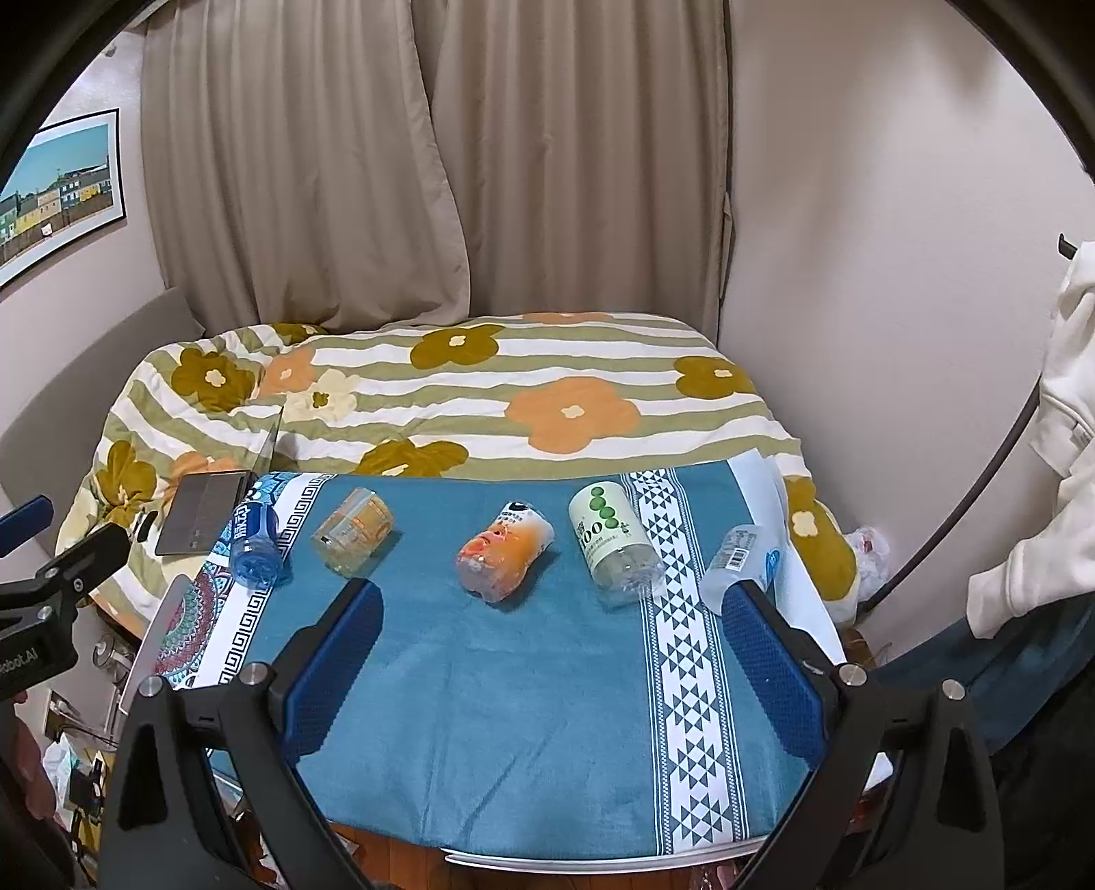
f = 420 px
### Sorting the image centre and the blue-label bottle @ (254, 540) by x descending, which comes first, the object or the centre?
the centre

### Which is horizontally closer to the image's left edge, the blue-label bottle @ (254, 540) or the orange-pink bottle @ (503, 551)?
the blue-label bottle

